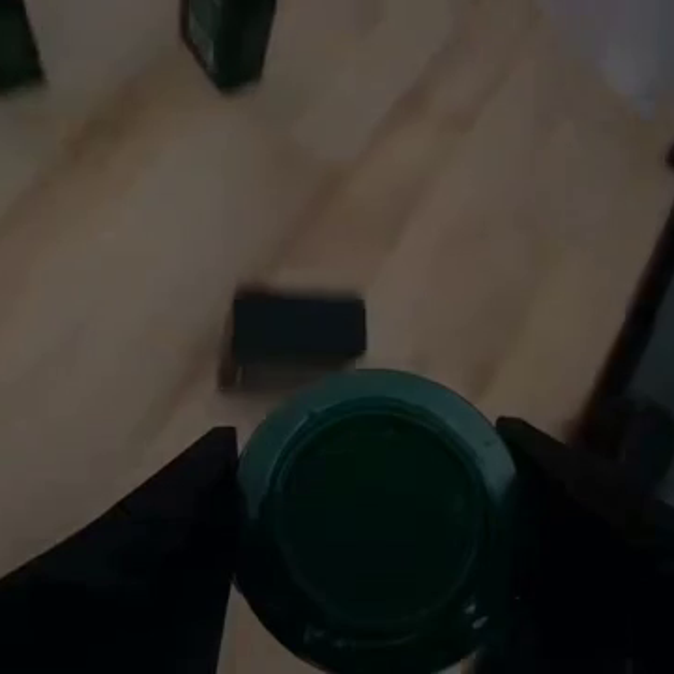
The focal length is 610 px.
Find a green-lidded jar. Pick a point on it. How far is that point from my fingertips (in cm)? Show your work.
Where the fingertips would meet: at (356, 448), depth ≈ 11.0 cm
Green-lidded jar: at (377, 470), depth ≈ 9.0 cm
Ahead = object depth − fingertip depth = 9.0 − 11.0 = -2.0 cm
Right of the fingertips ≈ 0.1 cm
Down from the fingertips ≈ 0.0 cm
Straight-line distance = √(ahead² + right² + down²) = √((-2.0)² + 0.1² + 0.0²) = 2.0 cm
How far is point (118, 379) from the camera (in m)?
0.316
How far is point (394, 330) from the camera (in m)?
0.355
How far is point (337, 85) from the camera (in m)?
0.395
